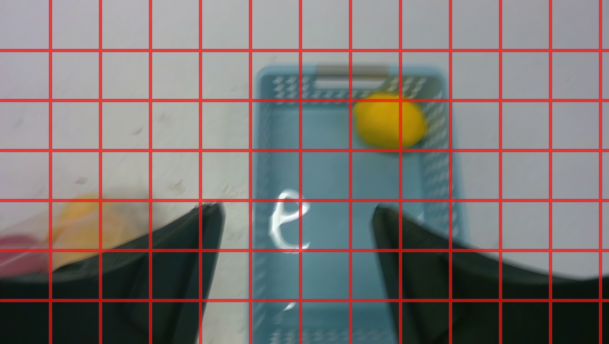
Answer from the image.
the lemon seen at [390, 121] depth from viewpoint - 344 mm
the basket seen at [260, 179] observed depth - 338 mm
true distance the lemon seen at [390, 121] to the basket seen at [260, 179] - 156 mm
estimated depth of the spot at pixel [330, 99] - 389 mm
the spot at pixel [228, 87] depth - 424 mm
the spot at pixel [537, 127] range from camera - 410 mm
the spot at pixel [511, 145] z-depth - 405 mm
